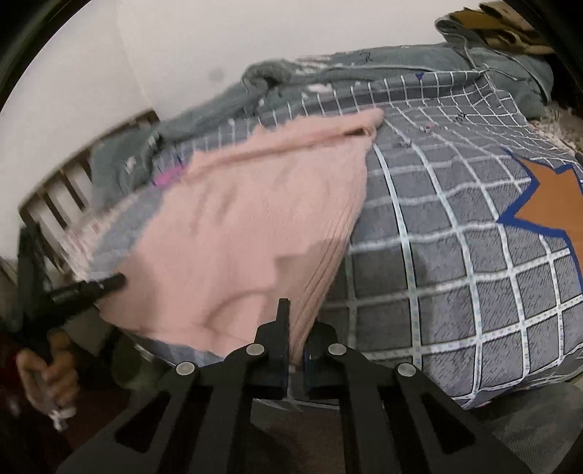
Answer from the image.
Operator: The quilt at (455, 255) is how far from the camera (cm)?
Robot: 12.1
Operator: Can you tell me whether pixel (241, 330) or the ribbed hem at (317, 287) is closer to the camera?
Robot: ribbed hem at (317, 287)
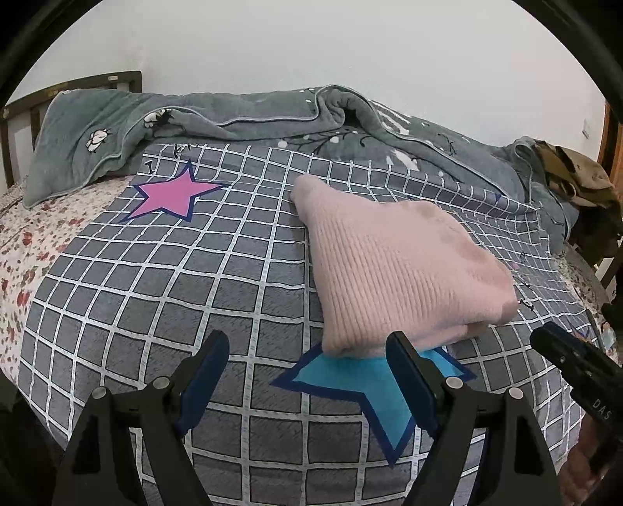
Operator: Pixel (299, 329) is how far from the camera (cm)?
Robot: 18.5
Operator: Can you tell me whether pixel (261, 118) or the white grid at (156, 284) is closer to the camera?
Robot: white grid at (156, 284)
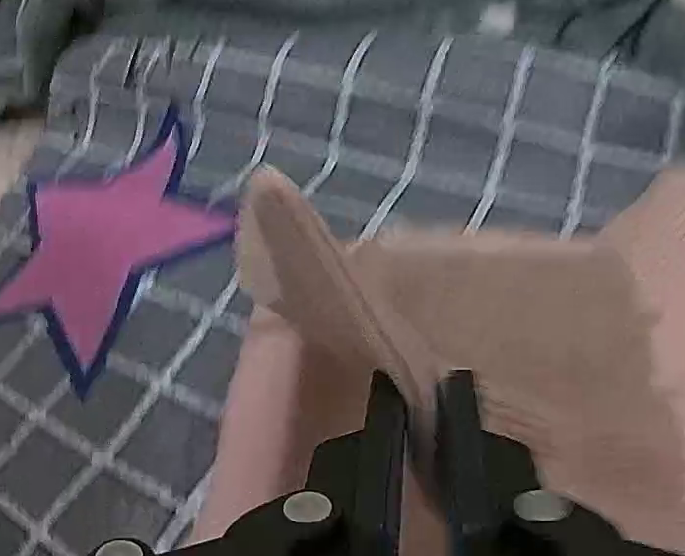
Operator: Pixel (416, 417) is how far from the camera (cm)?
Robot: 11.1
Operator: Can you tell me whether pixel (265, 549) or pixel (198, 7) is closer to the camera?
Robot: pixel (265, 549)
